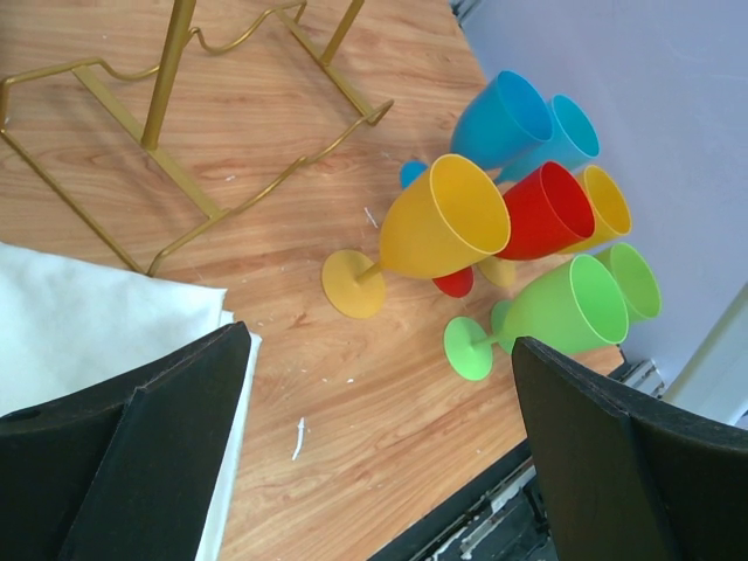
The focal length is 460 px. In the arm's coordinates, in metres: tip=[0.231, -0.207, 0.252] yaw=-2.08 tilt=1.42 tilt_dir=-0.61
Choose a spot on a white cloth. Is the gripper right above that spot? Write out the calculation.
White cloth: pixel (82, 324)
Going straight down, the gripper lands at: (196, 446)
Gap right in the picture ≈ -0.093 m
Gap up in the picture ≈ 0.065 m
Picture right, in the arm's axes = (cos(yaw), sin(yaw)) = (cos(-2.08), sin(-2.08)) = (-0.487, -0.873)
Picture up, in the arm's axes = (-sin(yaw), cos(yaw)) = (0.873, -0.487)
Move = gap right × picture right + gap up × picture up = -0.093 × (-0.487, -0.873) + 0.065 × (0.873, -0.487) = (0.102, 0.050) m
Target = tip + move = (0.231, -0.207) + (0.102, 0.050) = (0.333, -0.157) m
Length of the move = √(0.102² + 0.050²) = 0.114 m
Lined up (within 0.02 m)? 0.114 ≥ 0.02, so no
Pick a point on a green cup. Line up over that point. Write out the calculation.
Green cup: pixel (622, 260)
Going straight down, the gripper lands at: (196, 446)
Gap right in the picture ≈ 0.347 m
Gap up in the picture ≈ 0.204 m
Picture right, in the arm's axes = (cos(yaw), sin(yaw)) = (cos(-2.08), sin(-2.08)) = (-0.487, -0.873)
Picture up, in the arm's axes = (-sin(yaw), cos(yaw)) = (0.873, -0.487)
Move = gap right × picture right + gap up × picture up = 0.347 × (-0.487, -0.873) + 0.204 × (0.873, -0.487) = (0.009, -0.402) m
Target = tip + move = (0.231, -0.207) + (0.009, -0.402) = (0.240, -0.609) m
Length of the move = √(0.009² + (-0.402)²) = 0.402 m
Lined up before moving (within 0.02 m)? 0.402 ≥ 0.02, so no
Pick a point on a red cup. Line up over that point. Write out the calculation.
Red cup: pixel (552, 216)
Going straight down, the gripper lands at: (196, 446)
Gap right in the picture ≈ 0.226 m
Gap up in the picture ≈ 0.201 m
Picture right, in the arm's axes = (cos(yaw), sin(yaw)) = (cos(-2.08), sin(-2.08)) = (-0.487, -0.873)
Picture up, in the arm's axes = (-sin(yaw), cos(yaw)) = (0.873, -0.487)
Move = gap right × picture right + gap up × picture up = 0.226 × (-0.487, -0.873) + 0.201 × (0.873, -0.487) = (0.065, -0.295) m
Target = tip + move = (0.231, -0.207) + (0.065, -0.295) = (0.296, -0.502) m
Length of the move = √(0.065² + (-0.295)²) = 0.302 m
Lined up before moving (within 0.02 m)? 0.302 ≥ 0.02, so no
